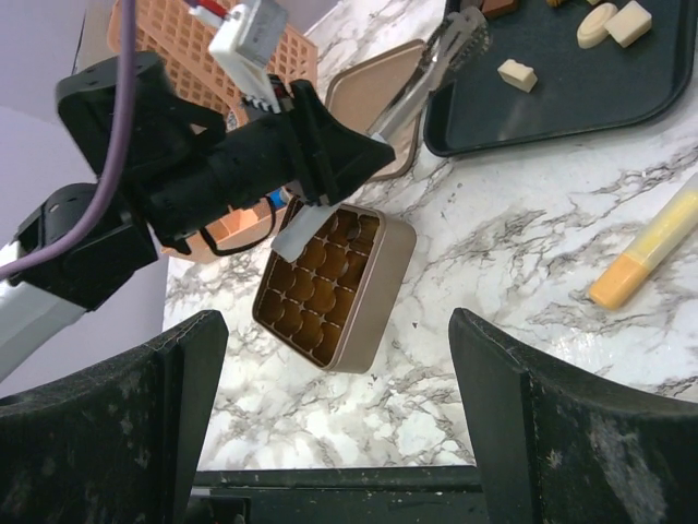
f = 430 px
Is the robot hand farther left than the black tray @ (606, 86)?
yes
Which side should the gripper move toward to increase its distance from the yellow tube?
left
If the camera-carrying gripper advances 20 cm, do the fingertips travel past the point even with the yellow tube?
yes
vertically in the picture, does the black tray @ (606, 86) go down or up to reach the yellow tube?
down
